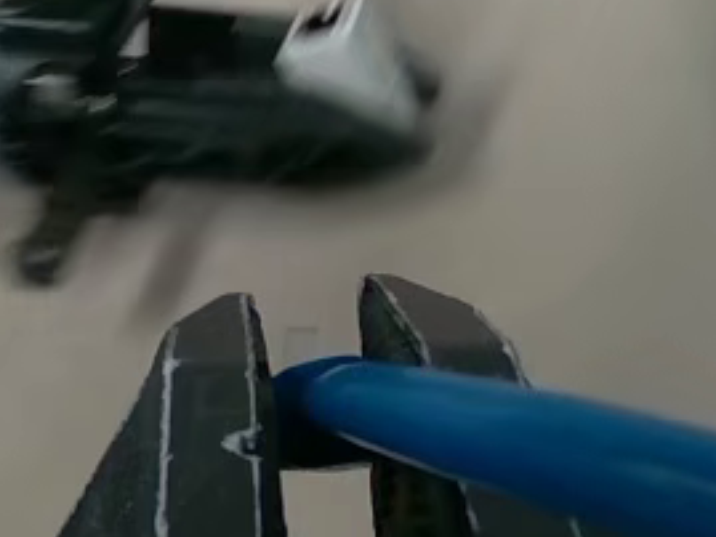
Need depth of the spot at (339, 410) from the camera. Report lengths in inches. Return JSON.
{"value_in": 3.0}

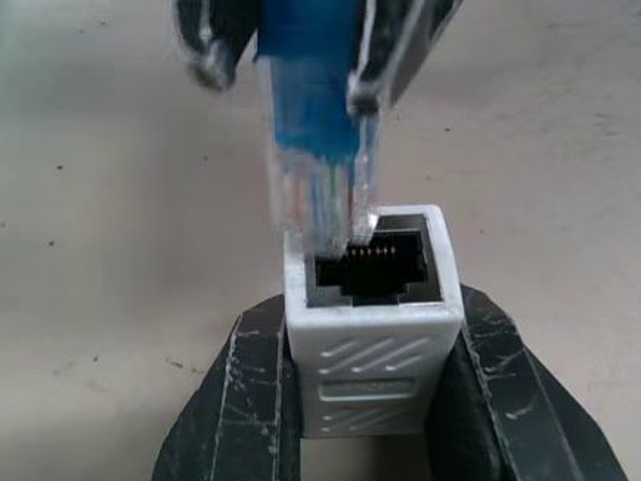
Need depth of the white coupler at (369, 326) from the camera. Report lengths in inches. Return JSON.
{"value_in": 2.7}

